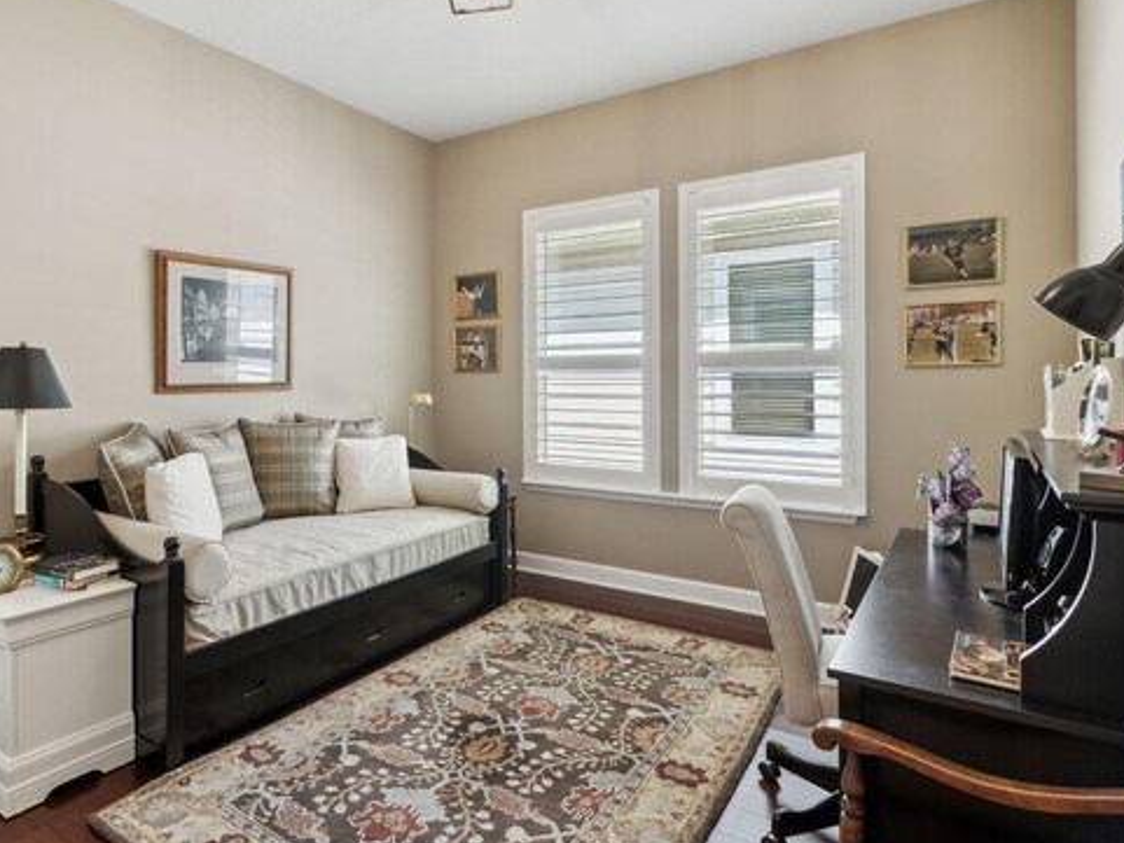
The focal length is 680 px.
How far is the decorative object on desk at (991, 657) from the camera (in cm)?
135.2
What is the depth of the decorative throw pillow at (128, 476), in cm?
273.5
